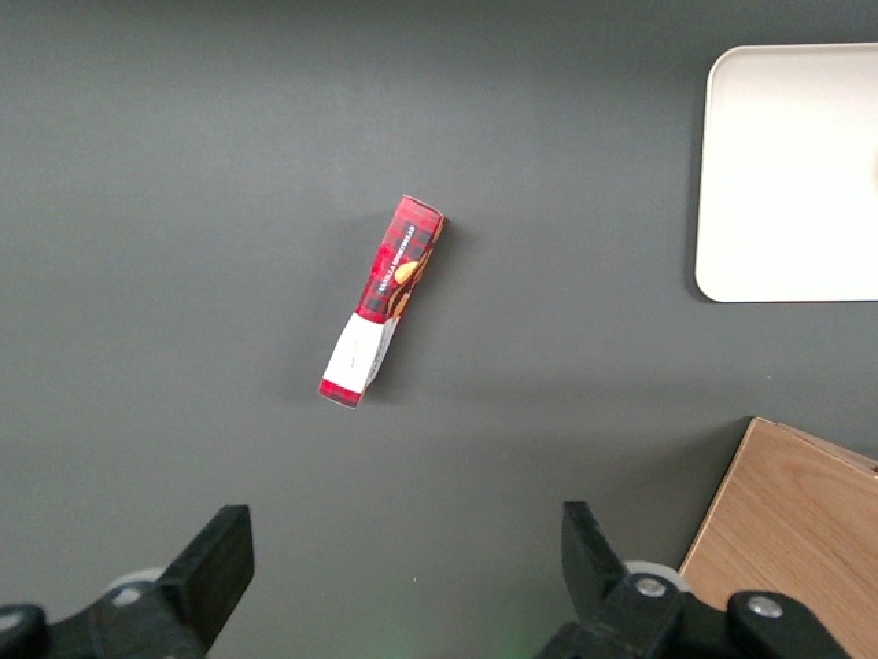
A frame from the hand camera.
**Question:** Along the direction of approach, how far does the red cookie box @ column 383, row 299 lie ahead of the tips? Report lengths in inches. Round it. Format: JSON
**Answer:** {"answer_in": 14}

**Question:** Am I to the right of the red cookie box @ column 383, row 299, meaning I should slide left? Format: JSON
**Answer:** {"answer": true}

